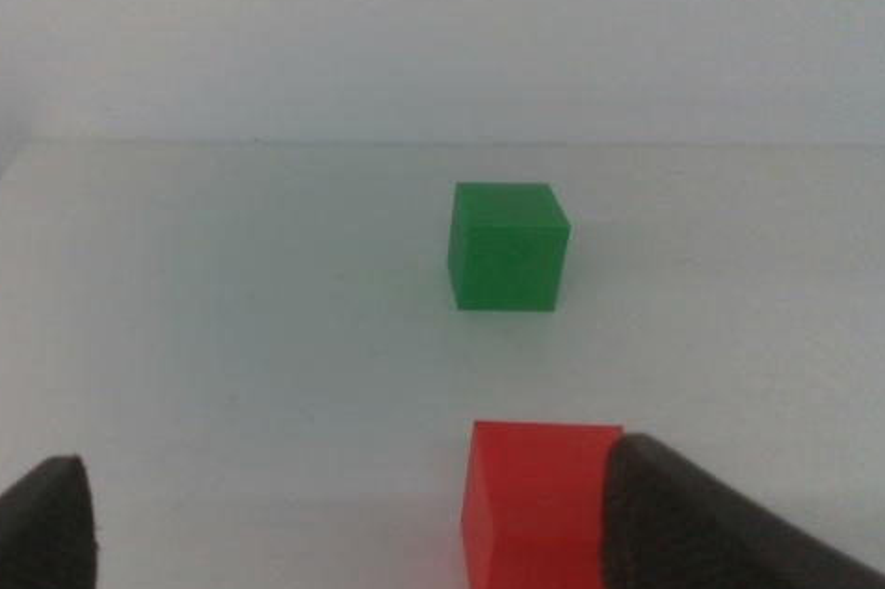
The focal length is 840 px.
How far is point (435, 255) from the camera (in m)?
0.504
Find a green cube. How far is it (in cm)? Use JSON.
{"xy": [510, 244], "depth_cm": 43.4}
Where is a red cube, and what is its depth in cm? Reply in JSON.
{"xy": [534, 517], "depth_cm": 24.7}
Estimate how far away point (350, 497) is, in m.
0.337
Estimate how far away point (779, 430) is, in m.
0.370
